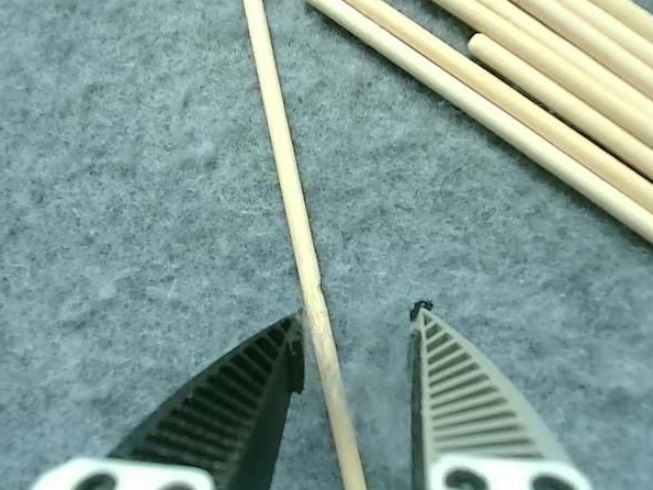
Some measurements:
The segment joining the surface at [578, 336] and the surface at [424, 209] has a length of 51 mm.
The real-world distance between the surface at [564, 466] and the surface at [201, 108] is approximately 127 mm.
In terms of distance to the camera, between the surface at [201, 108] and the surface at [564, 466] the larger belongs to the surface at [201, 108].
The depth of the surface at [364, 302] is 136 mm.
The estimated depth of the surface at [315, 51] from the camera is 145 mm.
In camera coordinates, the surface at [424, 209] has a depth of 137 mm.
